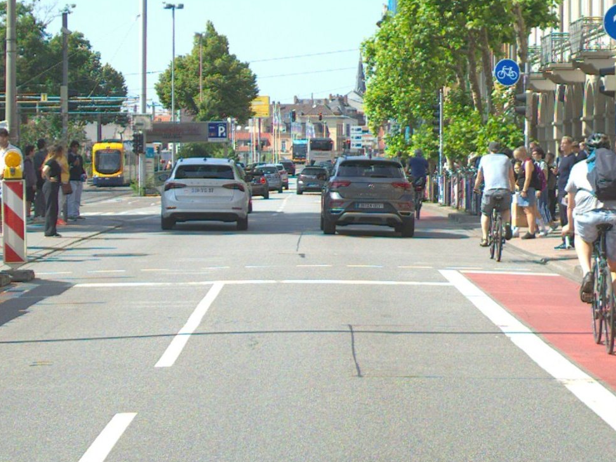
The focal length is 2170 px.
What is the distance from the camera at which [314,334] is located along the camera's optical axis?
60.0ft

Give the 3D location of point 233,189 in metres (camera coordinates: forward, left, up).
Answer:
(42.88, 1.46, 0.81)

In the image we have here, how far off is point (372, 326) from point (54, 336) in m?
2.76

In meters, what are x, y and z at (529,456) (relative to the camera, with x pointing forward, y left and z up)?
(10.91, -1.11, -1.12)

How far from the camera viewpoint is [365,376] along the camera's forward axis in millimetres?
14817

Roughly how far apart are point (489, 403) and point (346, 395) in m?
0.95

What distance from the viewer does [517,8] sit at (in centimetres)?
5818

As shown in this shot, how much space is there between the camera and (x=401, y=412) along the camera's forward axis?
1268cm

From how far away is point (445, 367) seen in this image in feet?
52.1

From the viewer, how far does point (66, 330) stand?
19.5m

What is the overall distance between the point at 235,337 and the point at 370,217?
78.3 feet

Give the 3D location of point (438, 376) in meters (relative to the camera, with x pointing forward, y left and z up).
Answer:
(14.86, -0.89, -0.99)

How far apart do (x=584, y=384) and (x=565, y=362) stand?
1.62 meters

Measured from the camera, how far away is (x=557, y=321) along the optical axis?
2016cm

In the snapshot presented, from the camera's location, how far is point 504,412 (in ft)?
42.2

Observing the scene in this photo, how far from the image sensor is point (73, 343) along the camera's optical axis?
17.8m
